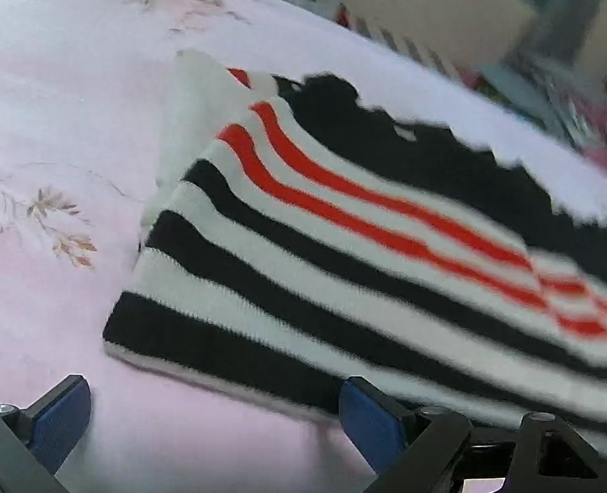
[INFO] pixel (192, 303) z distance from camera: 17.8 centimeters
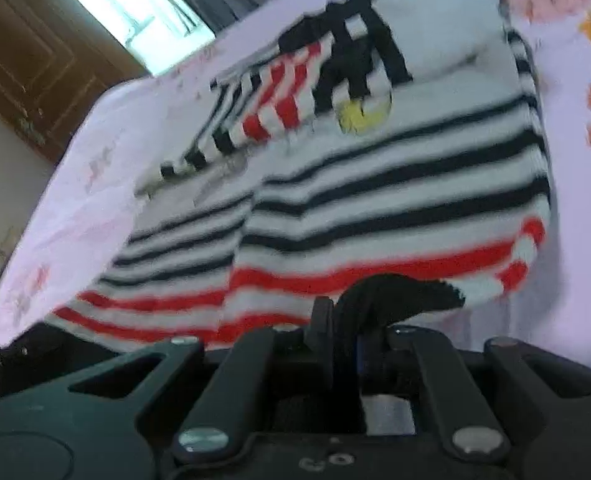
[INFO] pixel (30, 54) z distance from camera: 214.8 centimeters
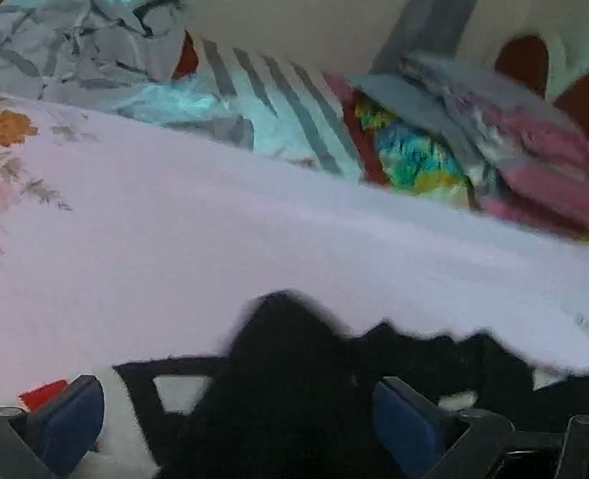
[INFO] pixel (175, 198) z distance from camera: 34.2 centimeters
